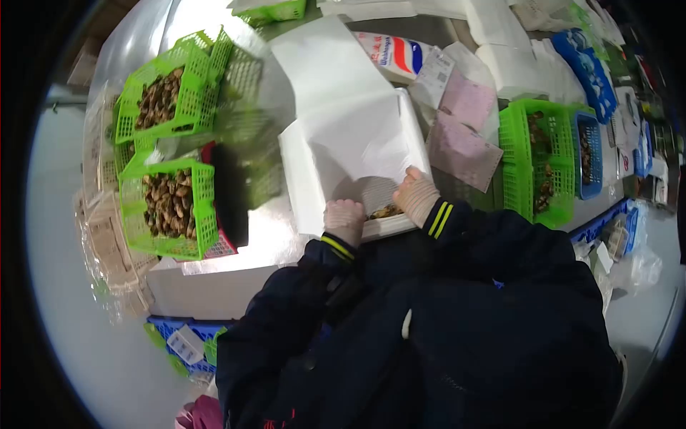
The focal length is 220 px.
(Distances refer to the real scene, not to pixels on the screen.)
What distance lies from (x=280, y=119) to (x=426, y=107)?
14.75 inches

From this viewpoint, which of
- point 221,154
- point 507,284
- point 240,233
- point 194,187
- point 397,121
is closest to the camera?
point 507,284

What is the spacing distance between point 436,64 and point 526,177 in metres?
0.359

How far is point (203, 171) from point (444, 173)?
1.915ft

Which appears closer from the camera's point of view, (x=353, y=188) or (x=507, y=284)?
(x=507, y=284)

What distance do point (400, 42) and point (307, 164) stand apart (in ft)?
1.297

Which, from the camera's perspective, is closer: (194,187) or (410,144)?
(194,187)

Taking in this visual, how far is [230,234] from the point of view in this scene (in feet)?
1.755

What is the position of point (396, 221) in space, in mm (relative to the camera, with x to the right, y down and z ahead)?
(82, 16, 477)

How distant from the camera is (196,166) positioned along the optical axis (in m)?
0.343

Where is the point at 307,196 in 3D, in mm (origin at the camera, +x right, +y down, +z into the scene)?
(-114, -41, 479)

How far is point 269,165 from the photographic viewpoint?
1.751 ft

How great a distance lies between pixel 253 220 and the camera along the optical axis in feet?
1.854

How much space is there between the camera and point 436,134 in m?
0.500

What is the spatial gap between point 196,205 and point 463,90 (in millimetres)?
705

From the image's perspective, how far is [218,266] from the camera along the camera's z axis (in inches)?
23.30

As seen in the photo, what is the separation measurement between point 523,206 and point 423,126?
13.13 inches

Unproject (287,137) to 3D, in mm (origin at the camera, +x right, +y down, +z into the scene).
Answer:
(-167, -178, 469)

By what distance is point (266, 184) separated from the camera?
54.2 cm

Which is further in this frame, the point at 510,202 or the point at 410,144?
the point at 510,202

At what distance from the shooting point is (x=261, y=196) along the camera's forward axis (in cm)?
54.7

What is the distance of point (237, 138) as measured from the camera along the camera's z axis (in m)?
0.503

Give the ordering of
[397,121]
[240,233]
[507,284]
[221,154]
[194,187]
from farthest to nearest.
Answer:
[240,233], [221,154], [397,121], [194,187], [507,284]
